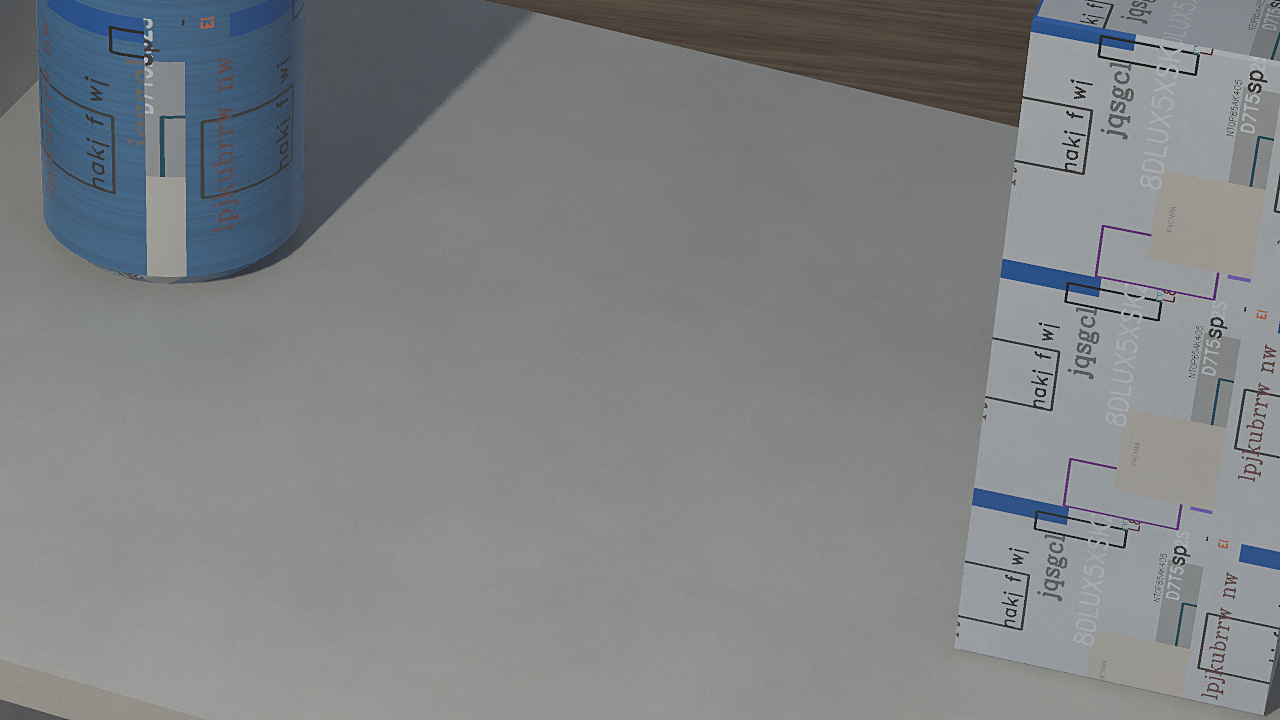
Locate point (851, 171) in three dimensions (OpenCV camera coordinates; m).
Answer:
(0.055, -0.049, 1.106)

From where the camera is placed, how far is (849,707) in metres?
0.92

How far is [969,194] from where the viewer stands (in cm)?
110.0

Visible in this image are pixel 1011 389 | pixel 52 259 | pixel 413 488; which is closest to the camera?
pixel 1011 389

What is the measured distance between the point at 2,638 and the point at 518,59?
0.28m

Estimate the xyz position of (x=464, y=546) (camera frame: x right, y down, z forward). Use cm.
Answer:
(-4.0, 4.3, 96.4)

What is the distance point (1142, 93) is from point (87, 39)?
0.916ft

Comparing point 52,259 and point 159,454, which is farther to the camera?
point 52,259

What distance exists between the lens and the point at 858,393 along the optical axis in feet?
3.36

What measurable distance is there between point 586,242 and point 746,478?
10.6cm

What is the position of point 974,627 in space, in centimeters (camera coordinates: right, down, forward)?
(7.4, 5.9, 93.7)

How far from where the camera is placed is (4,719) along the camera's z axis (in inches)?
47.56

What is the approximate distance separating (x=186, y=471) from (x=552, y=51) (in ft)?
0.71

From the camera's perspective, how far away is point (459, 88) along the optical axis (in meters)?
1.13

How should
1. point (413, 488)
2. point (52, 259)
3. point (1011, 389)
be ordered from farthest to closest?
1. point (52, 259)
2. point (413, 488)
3. point (1011, 389)

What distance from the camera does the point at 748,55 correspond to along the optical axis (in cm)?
321.8

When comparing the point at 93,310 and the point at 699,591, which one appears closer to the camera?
the point at 699,591

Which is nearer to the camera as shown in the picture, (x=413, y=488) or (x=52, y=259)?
(x=413, y=488)

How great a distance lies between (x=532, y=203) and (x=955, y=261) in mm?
110

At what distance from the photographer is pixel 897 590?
3.148 feet

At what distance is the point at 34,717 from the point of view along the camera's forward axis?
1.23 metres

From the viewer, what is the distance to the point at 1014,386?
0.90 meters

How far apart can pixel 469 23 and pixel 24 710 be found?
9.54 inches
